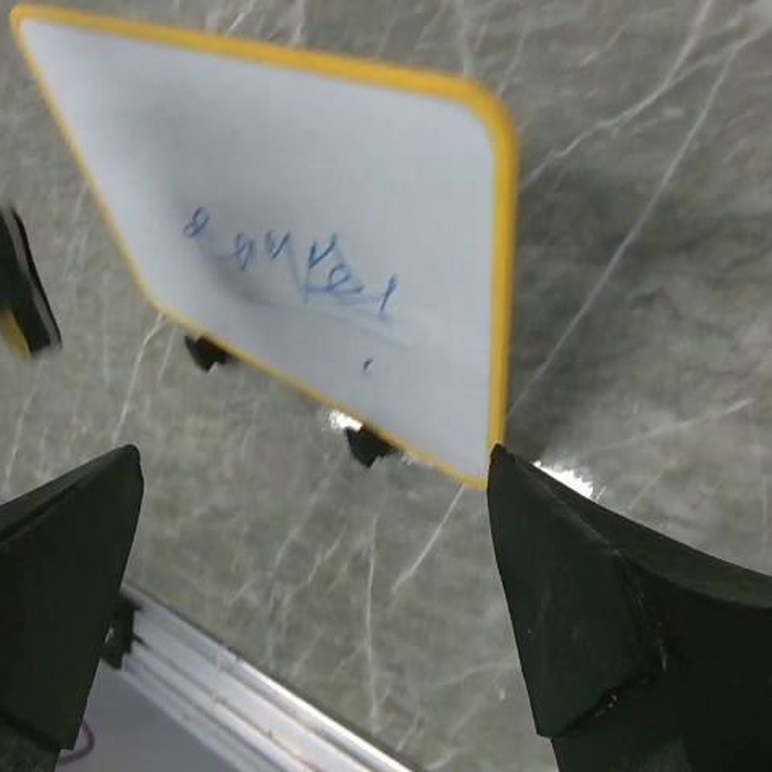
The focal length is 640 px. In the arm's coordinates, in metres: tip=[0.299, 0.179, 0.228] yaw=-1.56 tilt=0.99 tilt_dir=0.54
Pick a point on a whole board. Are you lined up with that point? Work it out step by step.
Whole board: pixel (289, 146)
Spot straight below the gripper: (589, 395)
Gap right in the picture ≈ -0.077 m
Gap up in the picture ≈ 0.105 m
Picture right, in the arm's axes = (cos(yaw), sin(yaw)) = (cos(-1.56), sin(-1.56)) = (0.011, -1.000)
Picture up, in the arm's axes = (-sin(yaw), cos(yaw)) = (1.000, 0.011)
Move = gap right * picture right + gap up * picture up = -0.077 * (0.011, -1.000) + 0.105 * (1.000, 0.011) = (0.104, 0.078) m
Target = tip + move = (0.299, 0.179) + (0.104, 0.078) = (0.403, 0.257) m
Length of the move = sqrt(0.104^2 + 0.078^2) = 0.130 m
Lined up (within 0.02 m)? 0.130 >= 0.02, so no
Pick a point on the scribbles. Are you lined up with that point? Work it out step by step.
Scribbles: pixel (289, 267)
Spot straight below the gripper: (589, 395)
Gap right in the picture ≈ -0.116 m
Gap up in the picture ≈ 0.064 m
Picture right, in the arm's axes = (cos(yaw), sin(yaw)) = (cos(-1.56), sin(-1.56)) = (0.011, -1.000)
Picture up, in the arm's axes = (-sin(yaw), cos(yaw)) = (1.000, 0.011)
Move = gap right * picture right + gap up * picture up = -0.116 * (0.011, -1.000) + 0.064 * (1.000, 0.011) = (0.063, 0.117) m
Target = tip + move = (0.299, 0.179) + (0.063, 0.117) = (0.362, 0.296) m
Length of the move = sqrt(0.063^2 + 0.117^2) = 0.133 m
Lined up (within 0.02 m)? 0.133 >= 0.02, so no
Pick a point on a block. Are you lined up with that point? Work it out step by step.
Block: pixel (15, 288)
Spot straight below the gripper: (589, 395)
Gap right in the picture ≈ -0.207 m
Gap up in the picture ≈ 0.053 m
Picture right, in the arm's axes = (cos(yaw), sin(yaw)) = (cos(-1.56), sin(-1.56)) = (0.011, -1.000)
Picture up, in the arm's axes = (-sin(yaw), cos(yaw)) = (1.000, 0.011)
Move = gap right * picture right + gap up * picture up = -0.207 * (0.011, -1.000) + 0.053 * (1.000, 0.011) = (0.051, 0.208) m
Target = tip + move = (0.299, 0.179) + (0.051, 0.208) = (0.350, 0.387) m
Length of the move = sqrt(0.051^2 + 0.208^2) = 0.214 m
Lined up (within 0.02 m)? 0.214 >= 0.02, so no
